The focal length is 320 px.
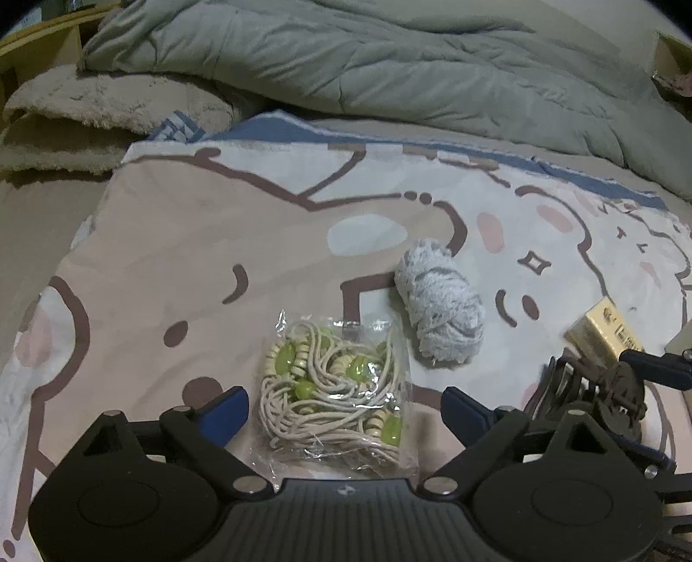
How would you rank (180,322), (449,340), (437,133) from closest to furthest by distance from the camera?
(449,340)
(180,322)
(437,133)

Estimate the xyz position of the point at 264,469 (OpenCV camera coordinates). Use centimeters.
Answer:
(-4.1, 7.8, 14.9)

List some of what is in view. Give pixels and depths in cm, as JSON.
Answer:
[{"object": "crumpled grey duvet", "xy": [389, 65], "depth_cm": 39.5}, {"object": "yellow box", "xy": [601, 333], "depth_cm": 17.5}, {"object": "pale grey yarn skein", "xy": [439, 305], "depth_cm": 18.1}, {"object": "cartoon bedspread", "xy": [173, 242], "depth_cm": 23.4}]

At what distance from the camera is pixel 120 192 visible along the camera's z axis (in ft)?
0.773

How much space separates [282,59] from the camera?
33.5 cm

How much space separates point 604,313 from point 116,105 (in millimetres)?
573

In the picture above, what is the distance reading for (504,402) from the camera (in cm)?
17.7

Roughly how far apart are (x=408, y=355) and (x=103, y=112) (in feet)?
1.523

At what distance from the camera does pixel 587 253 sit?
0.872 feet

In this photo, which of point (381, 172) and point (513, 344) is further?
point (381, 172)

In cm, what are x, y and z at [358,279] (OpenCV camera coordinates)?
(0.9, -2.6, 22.9)

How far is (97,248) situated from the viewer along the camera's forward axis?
0.669 ft

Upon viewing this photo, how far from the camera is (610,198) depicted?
1.195ft

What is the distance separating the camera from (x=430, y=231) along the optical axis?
26.1cm

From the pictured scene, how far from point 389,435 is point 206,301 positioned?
5.99 inches

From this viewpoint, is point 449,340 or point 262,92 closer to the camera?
point 449,340

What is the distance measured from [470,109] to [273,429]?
0.554 metres

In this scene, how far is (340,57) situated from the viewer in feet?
1.197
